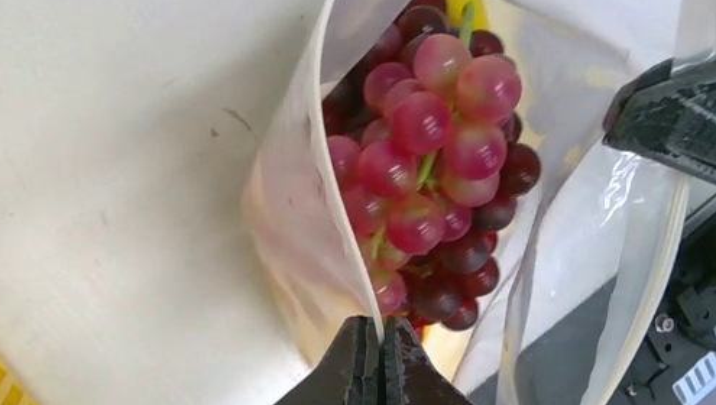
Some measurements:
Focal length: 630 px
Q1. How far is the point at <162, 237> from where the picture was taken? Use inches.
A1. 14.2 in

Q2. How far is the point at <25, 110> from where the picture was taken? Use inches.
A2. 13.5 in

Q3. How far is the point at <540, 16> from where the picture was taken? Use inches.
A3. 16.0 in

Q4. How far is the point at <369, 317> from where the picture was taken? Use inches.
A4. 5.3 in

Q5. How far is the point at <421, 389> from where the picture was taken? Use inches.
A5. 3.6 in

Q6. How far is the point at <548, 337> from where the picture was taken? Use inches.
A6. 16.5 in

